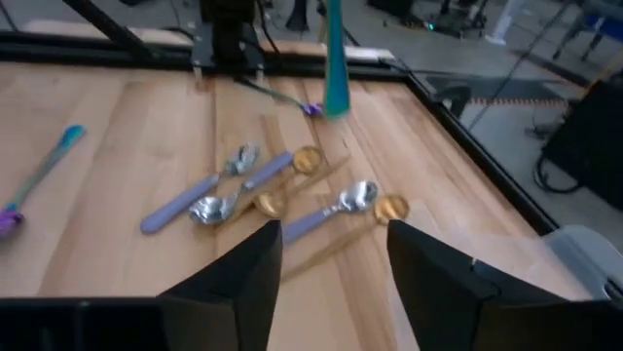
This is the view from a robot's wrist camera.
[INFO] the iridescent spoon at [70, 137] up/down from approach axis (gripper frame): Down 3 cm
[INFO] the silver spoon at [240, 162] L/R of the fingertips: Left
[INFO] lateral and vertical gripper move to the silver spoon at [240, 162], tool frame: Left 9 cm, down 6 cm
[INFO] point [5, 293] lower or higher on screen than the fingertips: Lower
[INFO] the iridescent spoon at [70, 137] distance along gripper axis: 27 cm
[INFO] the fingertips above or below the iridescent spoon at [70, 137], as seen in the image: Below
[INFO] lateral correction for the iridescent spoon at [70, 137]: Left 30 cm
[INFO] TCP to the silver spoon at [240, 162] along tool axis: 27 cm
